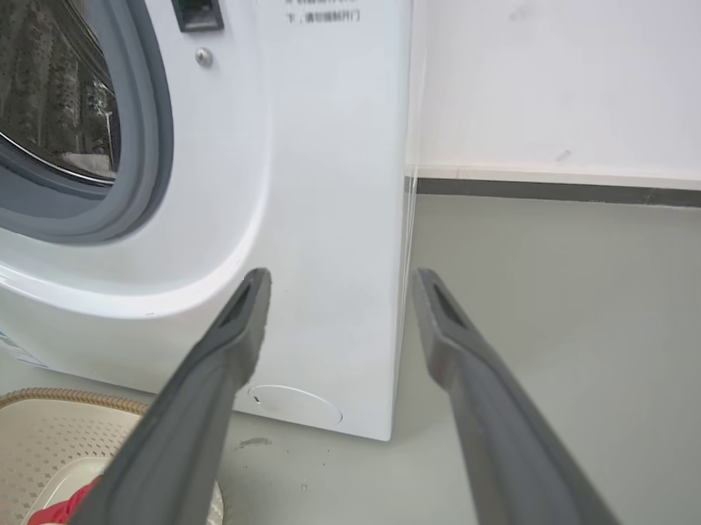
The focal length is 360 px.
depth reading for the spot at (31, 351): 50 centimetres
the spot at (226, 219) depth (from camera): 26 centimetres
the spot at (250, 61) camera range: 17 centimetres
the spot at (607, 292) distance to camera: 63 centimetres
